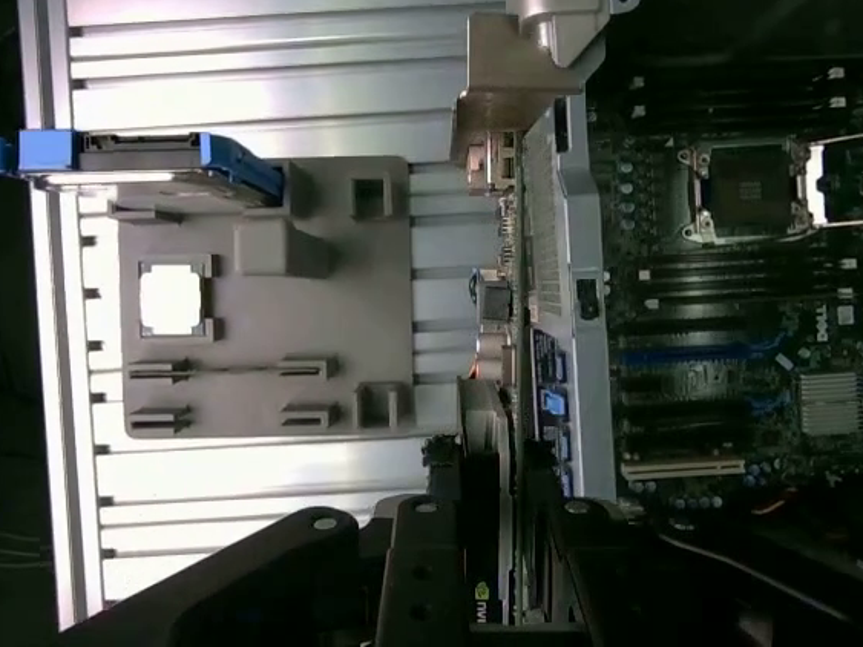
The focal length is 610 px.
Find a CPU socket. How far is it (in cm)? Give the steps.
Position in the image: (744, 183)
Endpoints: (689, 194), (804, 188)
Span in the image = √((804 − 689)² + (194 − 188)²) = 115 px
Actual span ≈ 8.4 cm
Distance = focal length × actual span / span in the image = 610 × 8.4 / 115 = 44.6 cm
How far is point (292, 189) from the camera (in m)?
0.418
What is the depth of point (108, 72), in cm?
46.3
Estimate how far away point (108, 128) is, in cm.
46.3
